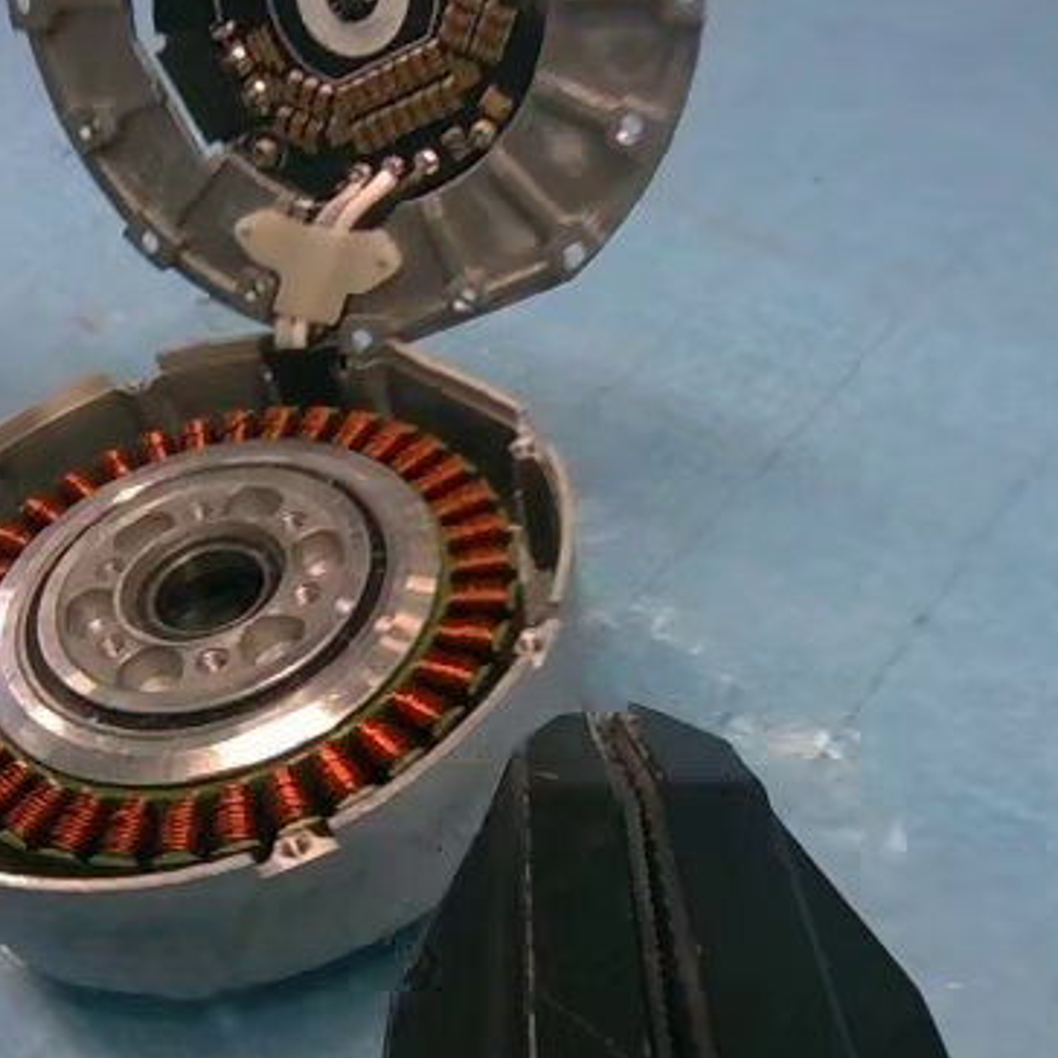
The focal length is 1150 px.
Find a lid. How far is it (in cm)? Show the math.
Location: (361, 97)
Edges: (65, 133), (675, 133)
Apparent span = 675 − 65 = 610 px
Real span ≈ 9.0 cm
Distance = focal length × real span ÷ apparent span = 1150 × 9.0 ÷ 610 = 17.0 cm
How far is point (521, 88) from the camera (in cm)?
16.0
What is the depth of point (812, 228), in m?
0.240
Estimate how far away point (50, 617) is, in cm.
15.3
